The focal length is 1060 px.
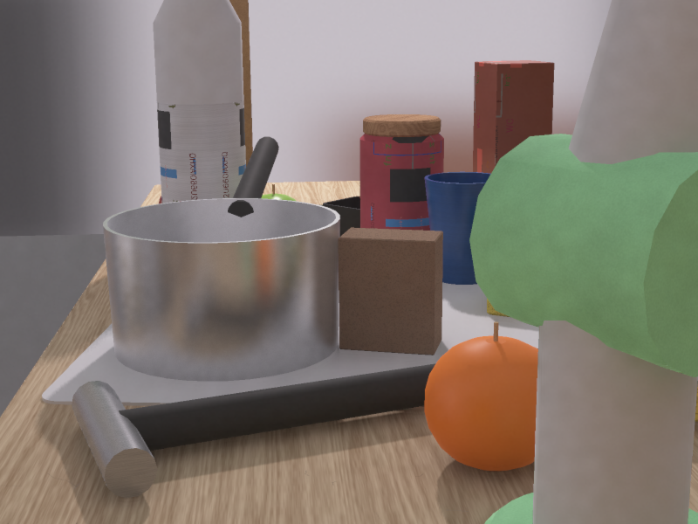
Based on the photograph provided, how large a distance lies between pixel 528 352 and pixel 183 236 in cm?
36.9

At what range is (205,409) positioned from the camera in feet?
1.956

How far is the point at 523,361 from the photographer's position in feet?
1.800

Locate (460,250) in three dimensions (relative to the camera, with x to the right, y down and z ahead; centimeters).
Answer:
(9.9, -1.0, 94.1)

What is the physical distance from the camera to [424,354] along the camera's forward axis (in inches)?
29.85

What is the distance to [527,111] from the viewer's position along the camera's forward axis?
46.54 inches

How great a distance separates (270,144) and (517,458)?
51.0cm

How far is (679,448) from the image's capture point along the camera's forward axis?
1.291 ft

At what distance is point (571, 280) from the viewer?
371 millimetres

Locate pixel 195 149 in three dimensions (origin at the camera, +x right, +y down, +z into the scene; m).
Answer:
(-0.152, -0.111, 1.048)

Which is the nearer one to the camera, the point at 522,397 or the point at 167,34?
the point at 522,397

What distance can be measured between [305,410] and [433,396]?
0.091 m

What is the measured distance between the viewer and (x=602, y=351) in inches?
14.97

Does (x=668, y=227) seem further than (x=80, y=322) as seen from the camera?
No

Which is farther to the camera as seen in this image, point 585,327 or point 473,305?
point 473,305

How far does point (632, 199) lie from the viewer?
0.355 meters

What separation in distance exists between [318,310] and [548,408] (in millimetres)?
346
